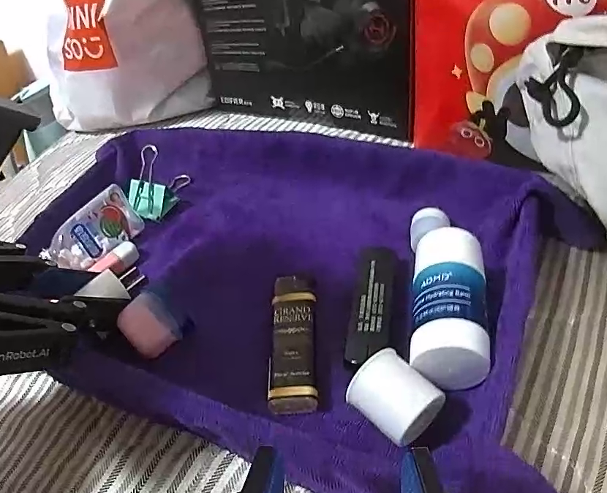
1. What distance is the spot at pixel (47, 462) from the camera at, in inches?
7.6 inches
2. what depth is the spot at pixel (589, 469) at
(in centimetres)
15.3 centimetres
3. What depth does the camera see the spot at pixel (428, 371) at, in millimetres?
180 millimetres
